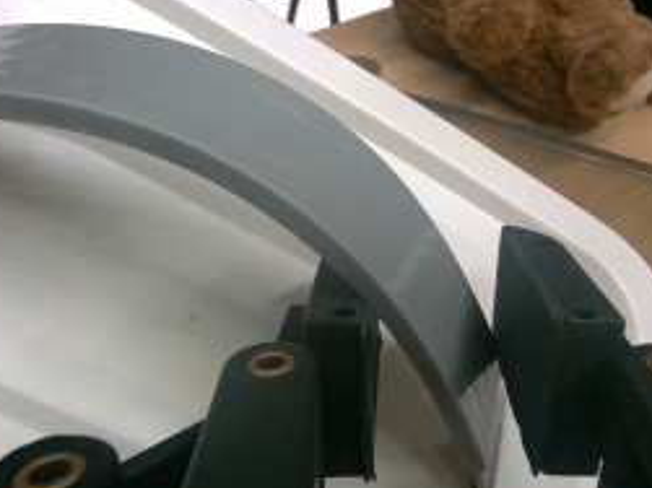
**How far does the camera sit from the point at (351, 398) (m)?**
0.077 meters

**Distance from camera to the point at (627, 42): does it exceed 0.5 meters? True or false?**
False

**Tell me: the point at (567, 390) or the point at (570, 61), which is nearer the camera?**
The point at (567, 390)

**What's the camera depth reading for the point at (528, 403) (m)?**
0.084 meters

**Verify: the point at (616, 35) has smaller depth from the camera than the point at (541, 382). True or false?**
False

